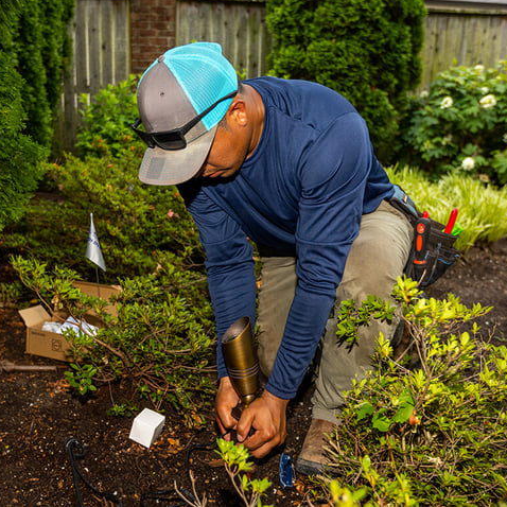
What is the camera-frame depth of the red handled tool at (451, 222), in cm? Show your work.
Edges: (456, 208), (446, 233)
Physical span across the line of sight ≈ 14.3 cm
Span in pixels = √((456 - 446)² + (233 - 208)²) = 27 px
Focal length ≈ 520 px
Distance from the camera = focal length · physical span / span in pixels = 520 · 14.3 / 27 = 275.4 cm
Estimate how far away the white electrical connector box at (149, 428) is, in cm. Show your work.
Edges: (155, 411), (139, 443)
Physical span across the line of sight ≈ 15.6 cm
Span in pixels = √((155 - 139)² + (443 - 411)²) = 36 px
Distance from the camera = focal length · physical span / span in pixels = 520 · 15.6 / 36 = 225.3 cm
